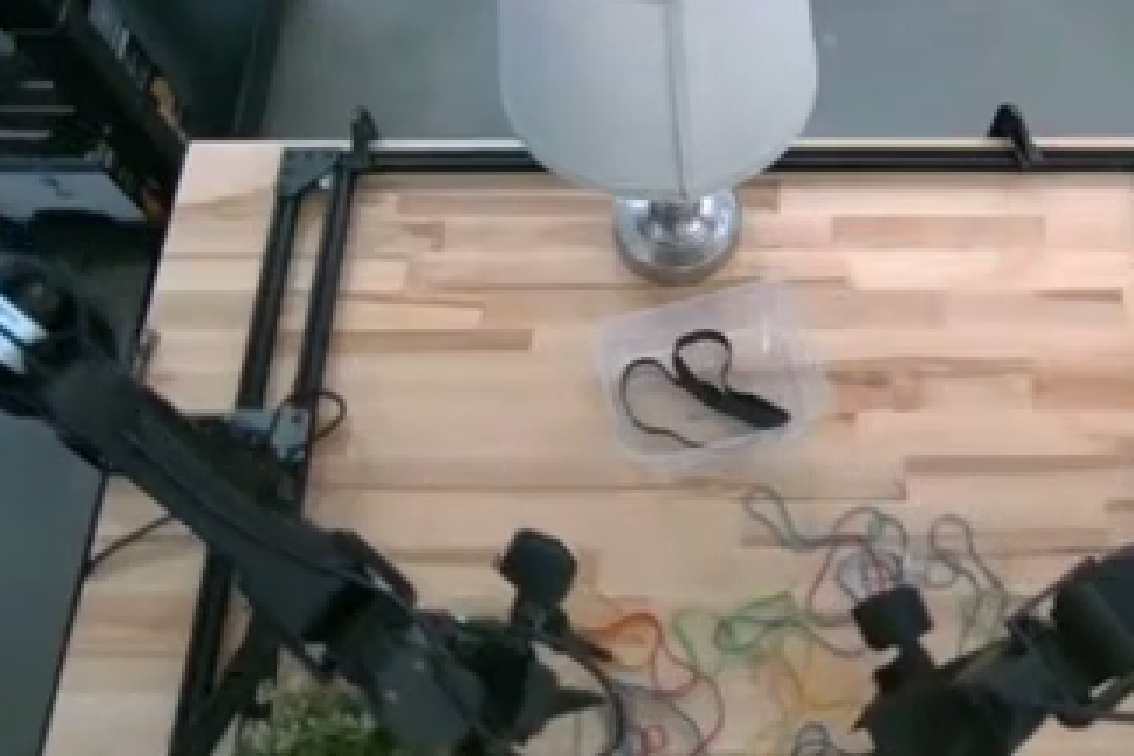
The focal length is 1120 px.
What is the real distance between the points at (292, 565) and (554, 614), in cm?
19.9
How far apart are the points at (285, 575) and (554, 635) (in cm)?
20.4
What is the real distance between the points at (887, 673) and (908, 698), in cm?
6.6
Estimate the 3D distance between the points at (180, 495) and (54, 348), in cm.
12.7
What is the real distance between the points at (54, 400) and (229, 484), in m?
0.110
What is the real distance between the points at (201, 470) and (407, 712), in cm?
19.7
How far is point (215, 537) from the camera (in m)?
0.698
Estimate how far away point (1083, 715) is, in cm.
69.6
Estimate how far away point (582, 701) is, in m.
0.860
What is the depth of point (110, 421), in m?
0.665
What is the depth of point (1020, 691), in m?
0.676
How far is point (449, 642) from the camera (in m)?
0.781
